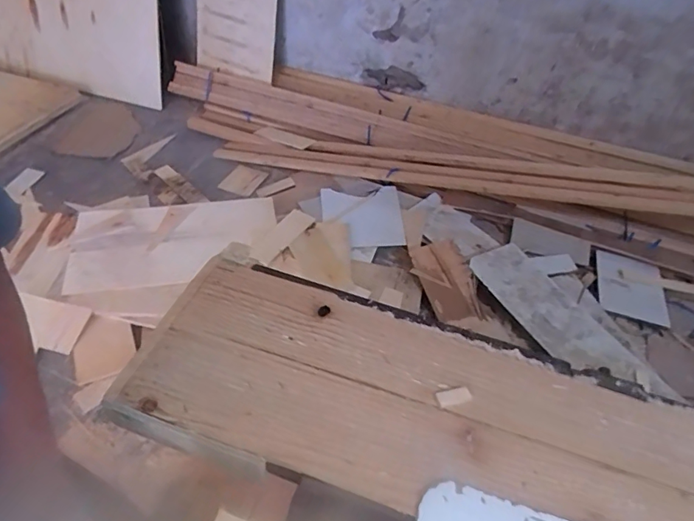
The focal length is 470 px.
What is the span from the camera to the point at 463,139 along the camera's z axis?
88.65 inches

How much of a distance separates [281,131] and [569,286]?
1.567 meters

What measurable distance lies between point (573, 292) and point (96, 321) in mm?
1635

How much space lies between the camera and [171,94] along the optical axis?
262.2 centimetres

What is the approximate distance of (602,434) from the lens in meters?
0.523

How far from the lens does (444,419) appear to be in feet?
1.732

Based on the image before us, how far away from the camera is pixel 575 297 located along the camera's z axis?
1660mm

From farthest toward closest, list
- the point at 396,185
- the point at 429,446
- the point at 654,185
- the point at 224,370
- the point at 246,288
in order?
the point at 396,185, the point at 654,185, the point at 246,288, the point at 224,370, the point at 429,446

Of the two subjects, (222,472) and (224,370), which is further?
(222,472)

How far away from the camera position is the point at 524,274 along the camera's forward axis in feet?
5.651

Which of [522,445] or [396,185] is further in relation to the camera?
[396,185]

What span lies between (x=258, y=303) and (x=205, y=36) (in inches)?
94.96

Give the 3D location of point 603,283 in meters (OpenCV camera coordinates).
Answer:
(0.981, 0.087, 1.819)

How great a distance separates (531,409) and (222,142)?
2270mm

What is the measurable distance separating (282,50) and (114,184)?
1165 millimetres

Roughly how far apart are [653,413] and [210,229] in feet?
5.284

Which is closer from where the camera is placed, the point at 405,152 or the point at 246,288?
the point at 246,288

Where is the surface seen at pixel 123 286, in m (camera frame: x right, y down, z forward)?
(-0.774, 0.090, 1.643)

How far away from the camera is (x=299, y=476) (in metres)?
0.484

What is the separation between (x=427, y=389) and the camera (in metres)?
0.553

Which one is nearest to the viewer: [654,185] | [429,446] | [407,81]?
[429,446]

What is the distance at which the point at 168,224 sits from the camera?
1910 mm

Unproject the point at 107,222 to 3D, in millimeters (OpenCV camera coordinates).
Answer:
(-945, -150, 1872)
